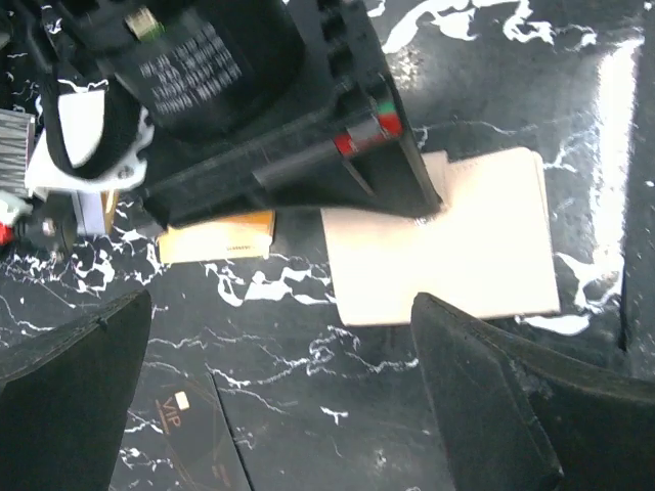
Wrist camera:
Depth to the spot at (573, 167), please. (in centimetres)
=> 21.8
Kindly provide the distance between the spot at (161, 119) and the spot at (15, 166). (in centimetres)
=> 26.6
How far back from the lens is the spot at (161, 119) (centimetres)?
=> 13.4
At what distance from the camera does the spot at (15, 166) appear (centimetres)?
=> 31.9
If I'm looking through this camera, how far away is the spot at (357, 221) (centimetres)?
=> 23.5
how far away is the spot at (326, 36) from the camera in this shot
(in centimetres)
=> 14.8
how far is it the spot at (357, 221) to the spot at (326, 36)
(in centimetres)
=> 10.5
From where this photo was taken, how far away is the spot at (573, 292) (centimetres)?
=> 21.9
